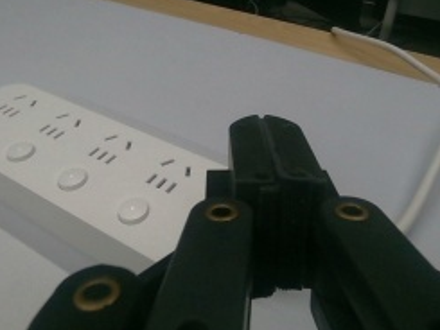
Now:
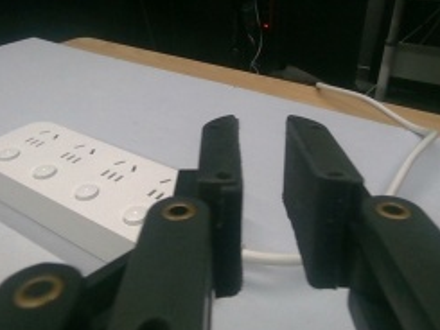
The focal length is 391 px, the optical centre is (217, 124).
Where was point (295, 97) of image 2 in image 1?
[308, 45]
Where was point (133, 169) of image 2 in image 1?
[128, 146]
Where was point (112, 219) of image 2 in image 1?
[105, 217]
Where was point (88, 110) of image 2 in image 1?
[73, 64]
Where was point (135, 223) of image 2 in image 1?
[134, 222]
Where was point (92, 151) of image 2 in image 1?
[77, 123]
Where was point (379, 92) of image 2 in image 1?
[385, 31]
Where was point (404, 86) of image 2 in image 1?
[411, 24]
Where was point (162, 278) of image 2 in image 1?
on the gripper
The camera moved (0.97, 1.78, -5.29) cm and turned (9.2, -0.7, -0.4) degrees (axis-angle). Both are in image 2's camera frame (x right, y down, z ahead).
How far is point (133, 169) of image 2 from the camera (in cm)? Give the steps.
In image 1: (128, 146)
Lens distortion: small
Corrected for the turn = (128, 146) rotated by (-9.2, 0.7, 0.4) degrees = (131, 209)
Disparity in y = 209 - 169 = 40 px
Pixels from centre = 209 - 124 = 85 px
Depth = (focal length * move down - pixels from centre * move ahead) / disparity = (391 * 1.78 - 85 * (-5.29)) / 40 = (695.98 - (-449.65)) / 40 = 1145.63 / 40 = 28.6 cm
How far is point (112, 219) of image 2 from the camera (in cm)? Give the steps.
In image 1: (105, 217)
Lens distortion: small
Corrected for the turn = (105, 217) rotated by (-9.2, 0.7, 0.4) degrees = (103, 285)
Disparity in y = 285 - 219 = 66 px
Pixels from centre = 285 - 124 = 161 px
Depth = (focal length * move down - pixels from centre * move ahead) / disparity = (391 * 1.78 - 161 * (-5.29)) / 66 = (695.98 - (-851.69)) / 66 = 1547.67 / 66 = 23.4 cm
